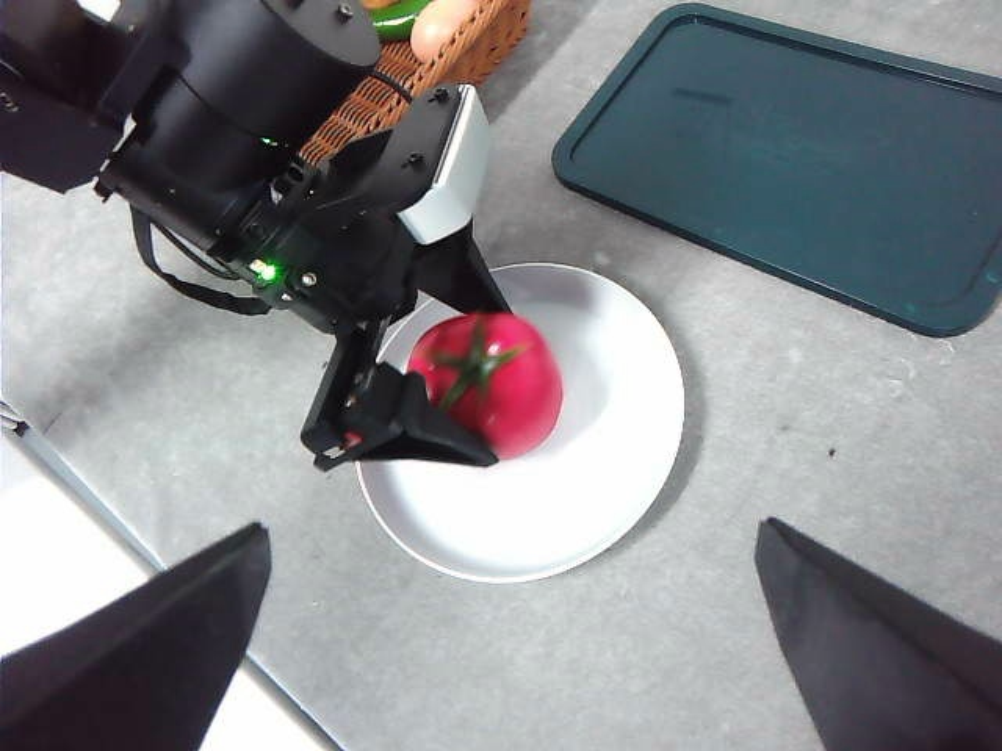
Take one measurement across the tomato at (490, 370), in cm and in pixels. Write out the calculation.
Actual span ~ 7.9 cm
Edge pixels: (438, 324), (553, 427)
Span in pixels = sqrt((553 - 438)**2 + (427 - 324)**2) = 154 px
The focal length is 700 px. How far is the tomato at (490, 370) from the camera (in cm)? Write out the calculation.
Depth = focal length * actual span / span in pixels = 700 * 7.9 / 154 = 35.9 cm
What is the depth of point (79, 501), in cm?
46.7
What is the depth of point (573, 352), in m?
0.40
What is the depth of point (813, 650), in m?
0.10
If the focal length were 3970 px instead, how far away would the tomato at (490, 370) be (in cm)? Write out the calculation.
Depth = focal length * actual span / span in pixels = 3970 * 7.9 / 154 = 203.7 cm
